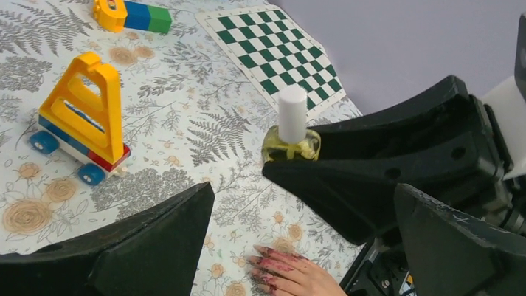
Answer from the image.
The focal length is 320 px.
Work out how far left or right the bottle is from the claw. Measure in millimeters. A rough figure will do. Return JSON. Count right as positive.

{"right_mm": -6}

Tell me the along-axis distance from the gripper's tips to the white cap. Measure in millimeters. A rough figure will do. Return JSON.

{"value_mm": 49}

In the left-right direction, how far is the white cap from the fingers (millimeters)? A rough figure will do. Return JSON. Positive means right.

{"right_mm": -5}

